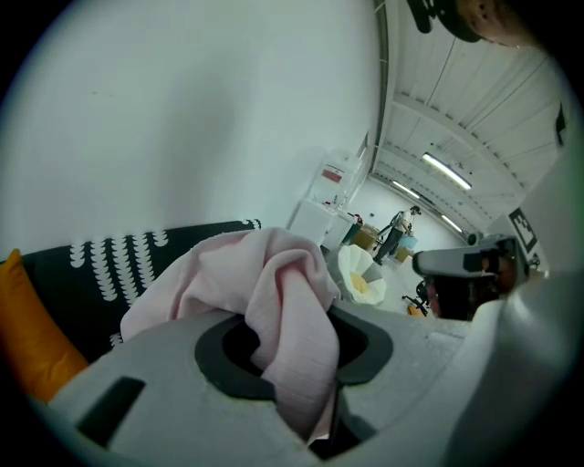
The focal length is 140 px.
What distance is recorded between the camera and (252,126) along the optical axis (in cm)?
45.5

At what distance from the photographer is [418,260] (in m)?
0.116

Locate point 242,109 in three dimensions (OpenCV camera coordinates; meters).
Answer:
(-0.175, -0.428, 0.379)

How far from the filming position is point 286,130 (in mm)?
609

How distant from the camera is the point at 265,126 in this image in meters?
0.501

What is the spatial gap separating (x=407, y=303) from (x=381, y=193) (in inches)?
184.60

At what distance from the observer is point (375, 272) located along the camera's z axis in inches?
70.44

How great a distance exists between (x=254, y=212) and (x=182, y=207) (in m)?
0.400

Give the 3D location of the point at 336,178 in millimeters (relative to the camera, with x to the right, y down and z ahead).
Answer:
(344, -404, 999)

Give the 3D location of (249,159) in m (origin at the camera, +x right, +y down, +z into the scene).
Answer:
(-0.182, -0.309, 0.542)

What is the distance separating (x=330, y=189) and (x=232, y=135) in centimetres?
81.4

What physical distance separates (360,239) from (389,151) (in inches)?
107.03

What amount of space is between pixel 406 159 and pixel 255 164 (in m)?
4.304

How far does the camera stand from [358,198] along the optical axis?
18.758 ft

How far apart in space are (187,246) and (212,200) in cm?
20.3

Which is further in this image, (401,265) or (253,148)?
(401,265)

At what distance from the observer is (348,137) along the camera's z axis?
4.292 feet

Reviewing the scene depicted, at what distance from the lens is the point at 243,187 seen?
0.602 m

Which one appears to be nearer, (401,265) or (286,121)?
(286,121)

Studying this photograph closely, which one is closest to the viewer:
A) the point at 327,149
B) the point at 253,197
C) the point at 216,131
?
the point at 216,131

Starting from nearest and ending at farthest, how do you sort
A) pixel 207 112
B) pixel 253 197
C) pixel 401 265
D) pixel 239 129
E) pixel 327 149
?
pixel 207 112
pixel 239 129
pixel 253 197
pixel 327 149
pixel 401 265

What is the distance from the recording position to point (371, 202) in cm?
548.8

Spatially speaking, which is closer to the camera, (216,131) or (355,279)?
(216,131)
